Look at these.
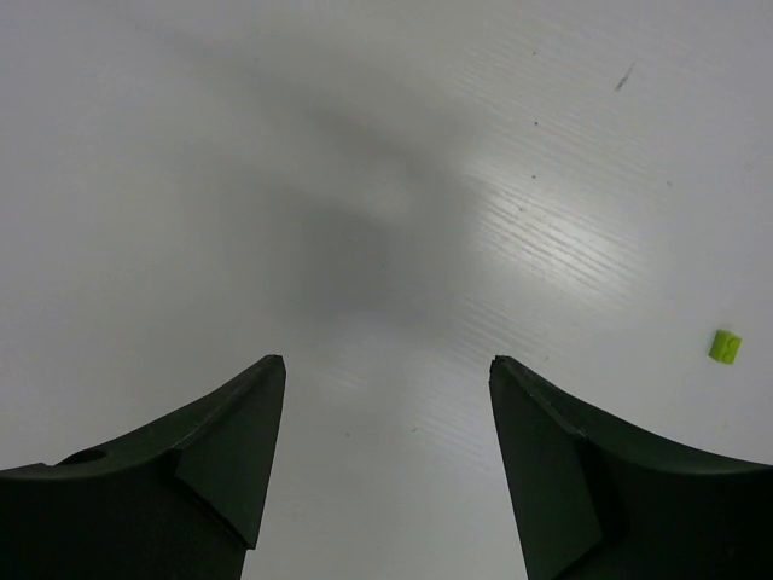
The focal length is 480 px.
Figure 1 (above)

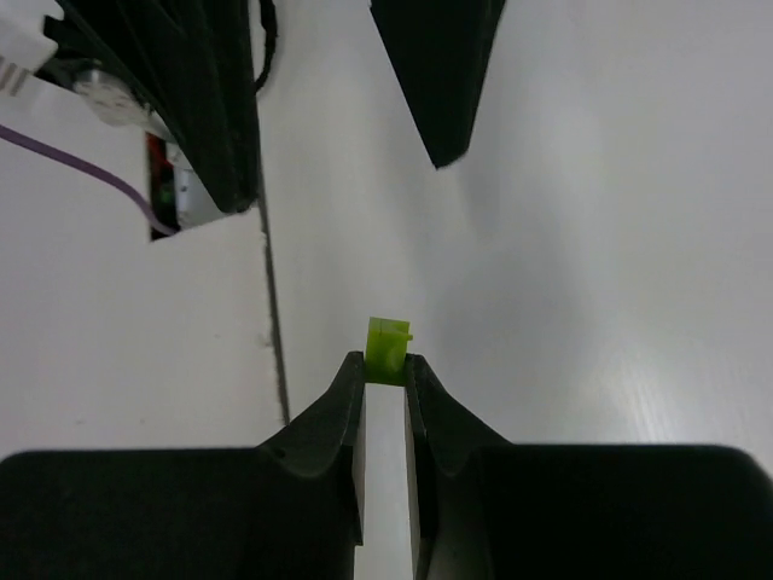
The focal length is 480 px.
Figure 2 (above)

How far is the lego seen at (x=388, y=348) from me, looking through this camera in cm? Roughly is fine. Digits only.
14
